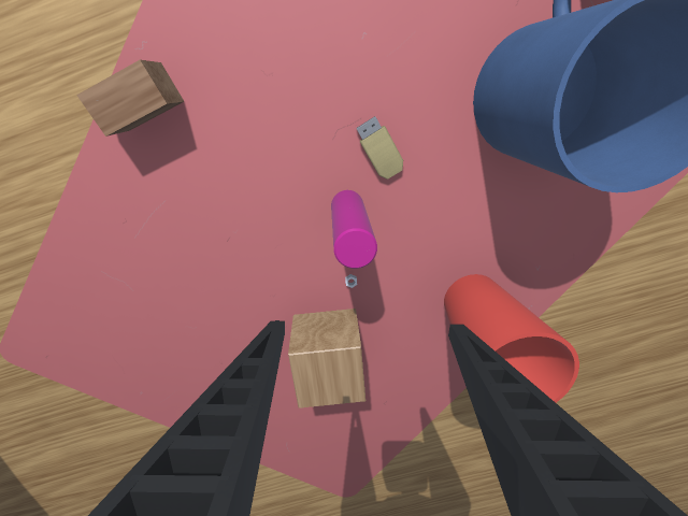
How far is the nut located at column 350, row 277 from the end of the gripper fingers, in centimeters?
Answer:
~20.2 cm.
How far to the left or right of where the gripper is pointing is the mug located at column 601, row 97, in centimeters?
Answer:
Right 17.4 cm.
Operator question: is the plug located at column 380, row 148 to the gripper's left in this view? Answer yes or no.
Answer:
No.
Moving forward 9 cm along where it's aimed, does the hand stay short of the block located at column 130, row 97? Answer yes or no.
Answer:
Yes.
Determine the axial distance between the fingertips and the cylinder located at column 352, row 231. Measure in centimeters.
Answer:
~10.1 cm.
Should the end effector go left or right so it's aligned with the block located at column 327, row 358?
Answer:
Left.
